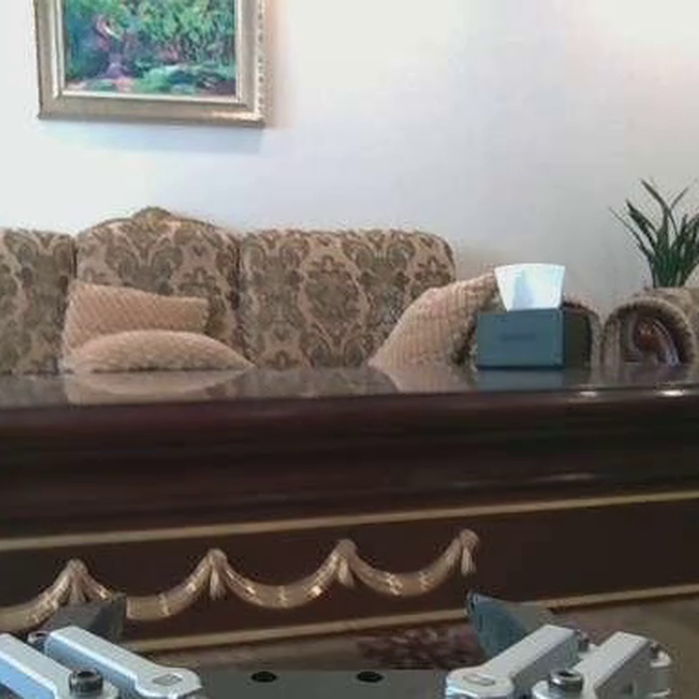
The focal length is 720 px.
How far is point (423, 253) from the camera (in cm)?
248.7
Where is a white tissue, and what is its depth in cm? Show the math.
Pixel: (531, 284)
Edge pixels: (501, 288), (563, 285)
Span in pixels = sqrt((563 - 501)^2 + (288 - 285)^2) = 62 px
Real span ≈ 8.8 cm
Distance = focal length * real span / span in pixels = 720 * 8.8 / 62 = 102.2 cm
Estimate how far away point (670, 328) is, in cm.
169.3
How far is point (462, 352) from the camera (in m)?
1.86
